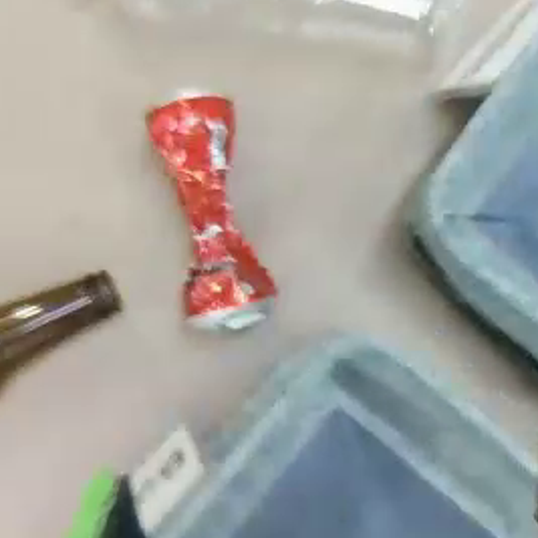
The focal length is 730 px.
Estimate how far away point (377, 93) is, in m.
0.440
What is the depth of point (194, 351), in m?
0.410
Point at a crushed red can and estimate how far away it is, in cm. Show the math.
Location: (232, 291)
Edge pixels: (189, 94), (236, 329)
Size in the image = √((236 - 189)² + (329 - 94)²) = 240 px
Actual size ≈ 12.8 cm
Depth = focal length · actual size / size in the image = 730 · 12.8 / 240 = 38.9 cm
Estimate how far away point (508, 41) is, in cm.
40.0
